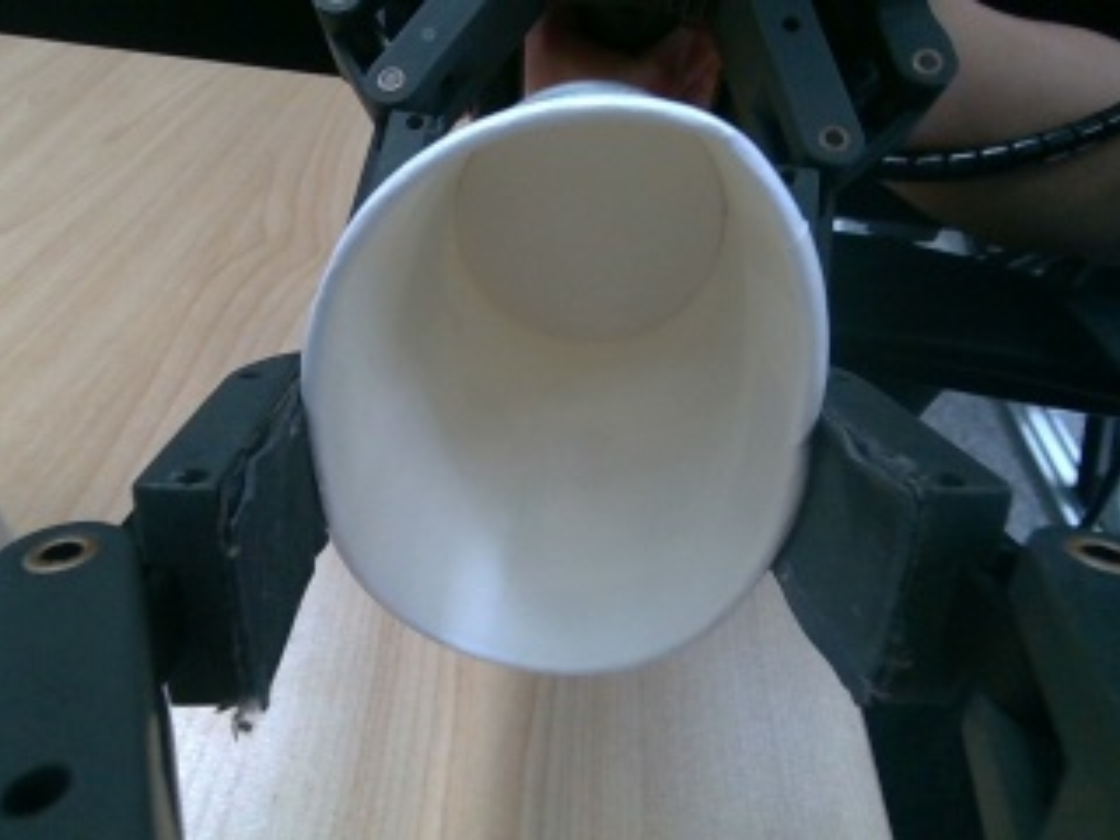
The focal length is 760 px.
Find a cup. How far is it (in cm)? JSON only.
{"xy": [572, 369], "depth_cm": 14.3}
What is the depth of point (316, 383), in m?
0.093
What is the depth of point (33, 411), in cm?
25.4
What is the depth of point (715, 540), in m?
0.100
